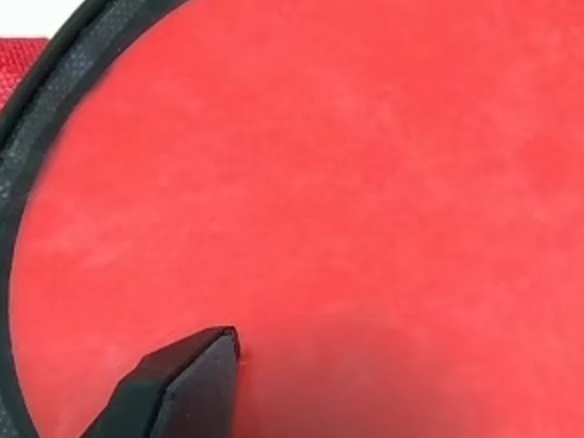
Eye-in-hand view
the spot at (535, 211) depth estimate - 12.7 centimeters
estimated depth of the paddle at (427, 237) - 12.5 centimeters
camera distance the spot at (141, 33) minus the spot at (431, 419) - 3.3 centimeters
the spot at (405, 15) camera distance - 14.0 centimeters
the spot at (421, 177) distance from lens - 13.0 centimeters
